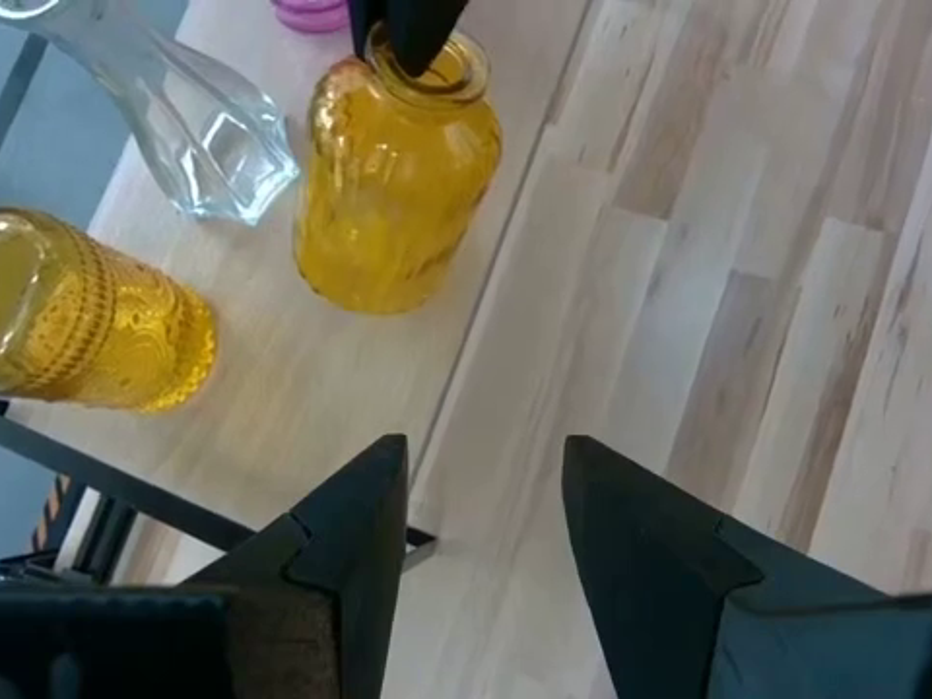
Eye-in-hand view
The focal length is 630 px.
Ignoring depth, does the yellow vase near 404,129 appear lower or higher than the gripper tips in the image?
higher
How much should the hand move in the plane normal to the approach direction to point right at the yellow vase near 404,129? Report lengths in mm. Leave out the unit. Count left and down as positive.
20, -55
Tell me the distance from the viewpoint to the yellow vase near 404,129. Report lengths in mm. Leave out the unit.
178
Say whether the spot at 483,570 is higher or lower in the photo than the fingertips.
lower
